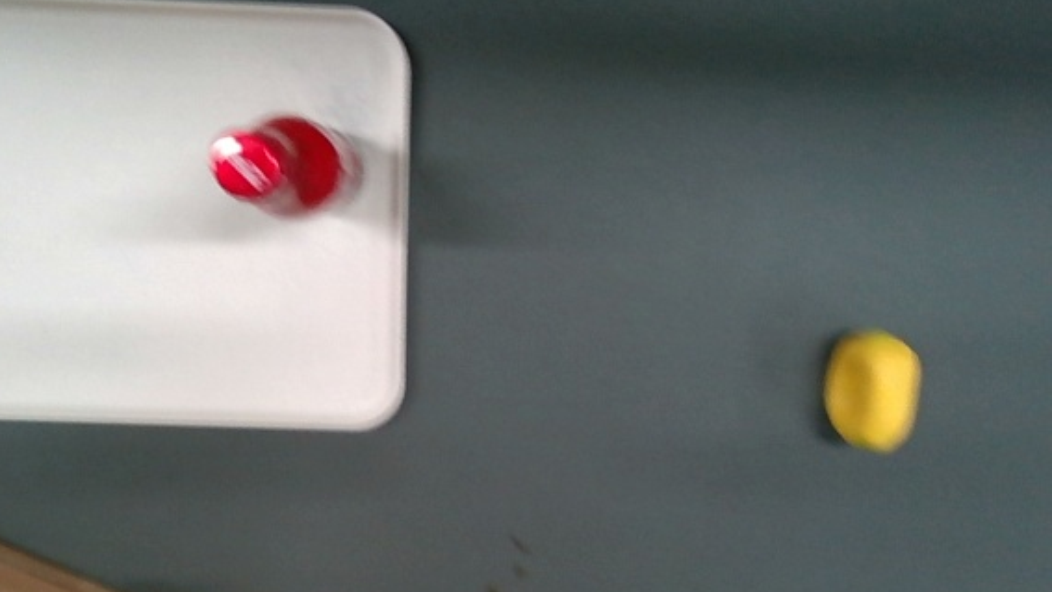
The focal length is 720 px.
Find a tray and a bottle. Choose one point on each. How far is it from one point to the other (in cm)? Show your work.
Tray: pixel (88, 284), depth ≈ 47.3 cm
Bottle: pixel (282, 164), depth ≈ 31.0 cm
Gap across the image ≈ 17.5 cm
Depth gap = 47.3 - 31.0 = 16.3 cm
Distance = √(gap across the image² + depth gap²) = √(17.5² + 16.3²) = 23.9 cm
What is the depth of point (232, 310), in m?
0.48
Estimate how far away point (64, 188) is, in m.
0.46
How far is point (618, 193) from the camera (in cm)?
47.2
